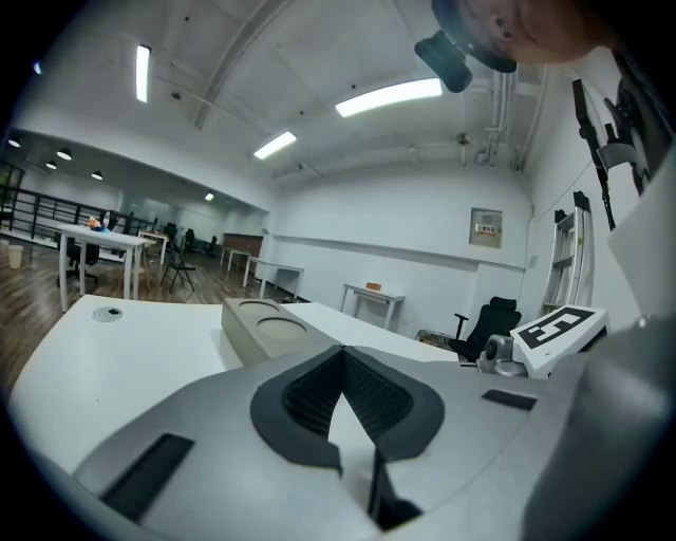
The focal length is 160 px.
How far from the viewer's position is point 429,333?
75.75 inches

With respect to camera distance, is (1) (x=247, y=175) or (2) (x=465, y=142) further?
(1) (x=247, y=175)

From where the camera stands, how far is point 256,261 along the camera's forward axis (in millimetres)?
3248

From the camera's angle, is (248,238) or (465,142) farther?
(248,238)

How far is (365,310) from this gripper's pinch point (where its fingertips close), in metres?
2.734

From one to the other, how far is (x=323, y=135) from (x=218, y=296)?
3.482 m

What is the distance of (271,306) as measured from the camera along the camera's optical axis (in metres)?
0.321

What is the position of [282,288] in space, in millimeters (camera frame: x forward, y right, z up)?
(4038, -1521, -538)

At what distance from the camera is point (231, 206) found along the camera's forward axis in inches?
205.54

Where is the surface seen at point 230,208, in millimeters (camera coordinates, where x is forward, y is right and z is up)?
(5202, -4183, 2283)

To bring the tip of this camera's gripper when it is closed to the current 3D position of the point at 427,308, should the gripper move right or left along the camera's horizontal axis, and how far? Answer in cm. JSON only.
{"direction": "right", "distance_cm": 127.9}

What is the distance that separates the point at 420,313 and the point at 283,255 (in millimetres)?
3545

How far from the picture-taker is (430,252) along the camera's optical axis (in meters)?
2.175

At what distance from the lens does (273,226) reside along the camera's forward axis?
4.508 metres

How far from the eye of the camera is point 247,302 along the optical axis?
301 mm

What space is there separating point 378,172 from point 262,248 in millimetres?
3812

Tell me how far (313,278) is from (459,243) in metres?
2.819

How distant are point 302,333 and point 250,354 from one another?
8.2 cm

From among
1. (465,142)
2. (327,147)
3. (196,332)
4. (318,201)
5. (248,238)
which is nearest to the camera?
(196,332)

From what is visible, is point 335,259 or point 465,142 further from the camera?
point 335,259

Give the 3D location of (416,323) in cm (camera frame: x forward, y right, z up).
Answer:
(223.2, 115.4, -84.3)

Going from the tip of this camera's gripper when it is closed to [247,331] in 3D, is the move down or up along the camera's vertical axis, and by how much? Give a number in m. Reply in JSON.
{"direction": "down", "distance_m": 0.033}

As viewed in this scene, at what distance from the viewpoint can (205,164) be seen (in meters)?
2.715

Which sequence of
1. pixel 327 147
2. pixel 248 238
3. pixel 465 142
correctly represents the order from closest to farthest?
pixel 465 142, pixel 327 147, pixel 248 238

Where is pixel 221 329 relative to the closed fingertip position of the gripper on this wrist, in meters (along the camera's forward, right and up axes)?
(0.168, -0.257, -0.074)

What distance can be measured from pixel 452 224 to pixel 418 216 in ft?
1.741

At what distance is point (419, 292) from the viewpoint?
2270 millimetres
